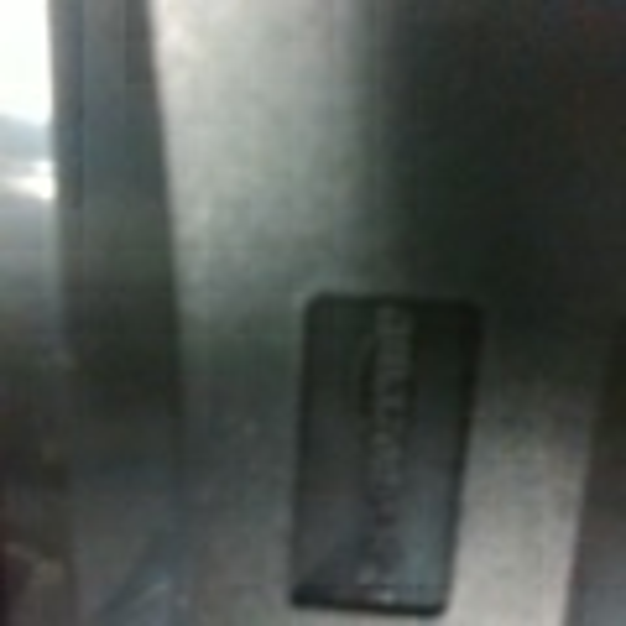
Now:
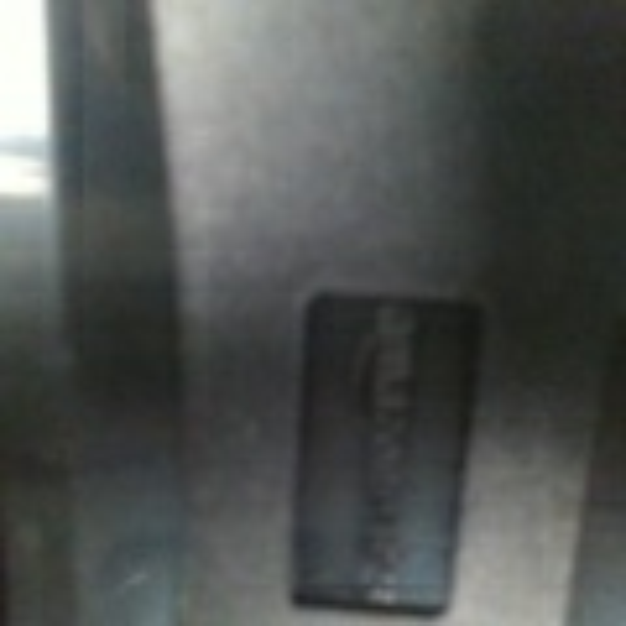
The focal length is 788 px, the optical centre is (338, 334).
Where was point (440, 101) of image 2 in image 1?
out of view
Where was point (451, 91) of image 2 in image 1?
out of view
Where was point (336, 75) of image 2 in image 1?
out of view
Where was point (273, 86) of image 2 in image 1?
out of view
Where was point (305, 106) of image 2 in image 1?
out of view
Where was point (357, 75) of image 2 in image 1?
out of view
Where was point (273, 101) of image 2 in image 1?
out of view
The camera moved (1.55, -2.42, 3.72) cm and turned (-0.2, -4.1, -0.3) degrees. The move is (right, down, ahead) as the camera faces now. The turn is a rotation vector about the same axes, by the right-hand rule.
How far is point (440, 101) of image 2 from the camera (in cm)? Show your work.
Same point in image 1: out of view, so can't triangulate
Depth by eye ~ 4.8 cm
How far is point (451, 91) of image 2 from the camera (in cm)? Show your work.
Same point in image 1: out of view, so can't triangulate
Depth by eye ~ 4.8 cm
